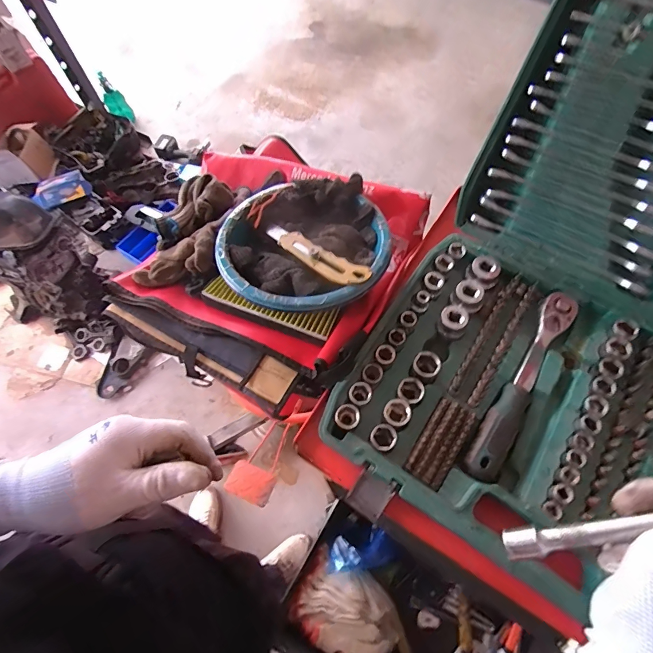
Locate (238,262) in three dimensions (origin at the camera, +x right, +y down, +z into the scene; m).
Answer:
(-0.105, -0.076, 0.461)

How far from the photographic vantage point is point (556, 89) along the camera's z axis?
42.1 centimetres

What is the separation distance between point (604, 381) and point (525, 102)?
1.053ft

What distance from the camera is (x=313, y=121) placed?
2.19 metres

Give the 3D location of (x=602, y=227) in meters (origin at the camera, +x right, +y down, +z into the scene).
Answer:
(0.323, -0.116, 0.454)

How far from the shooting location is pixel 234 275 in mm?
443

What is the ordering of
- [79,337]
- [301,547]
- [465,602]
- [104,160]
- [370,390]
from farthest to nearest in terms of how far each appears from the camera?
1. [104,160]
2. [79,337]
3. [301,547]
4. [465,602]
5. [370,390]

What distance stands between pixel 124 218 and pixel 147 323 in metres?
1.57

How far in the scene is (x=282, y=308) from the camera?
0.42 meters

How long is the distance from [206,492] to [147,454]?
116.9 centimetres

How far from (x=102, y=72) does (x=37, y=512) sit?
99.40 inches

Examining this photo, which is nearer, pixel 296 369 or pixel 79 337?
pixel 296 369

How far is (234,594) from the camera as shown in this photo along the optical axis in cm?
49.0

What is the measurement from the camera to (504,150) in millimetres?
469

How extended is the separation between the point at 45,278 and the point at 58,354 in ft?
1.34

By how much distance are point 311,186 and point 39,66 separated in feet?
7.22

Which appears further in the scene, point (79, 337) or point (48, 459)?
point (79, 337)

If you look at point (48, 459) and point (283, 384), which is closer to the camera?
point (48, 459)

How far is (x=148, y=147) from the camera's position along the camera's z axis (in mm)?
2151

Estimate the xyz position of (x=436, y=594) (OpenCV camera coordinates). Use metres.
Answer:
(0.292, 0.707, 1.025)

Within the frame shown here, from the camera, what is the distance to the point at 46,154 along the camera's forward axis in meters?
1.85

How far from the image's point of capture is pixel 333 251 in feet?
1.53

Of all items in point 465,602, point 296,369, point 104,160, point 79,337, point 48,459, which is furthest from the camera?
point 104,160
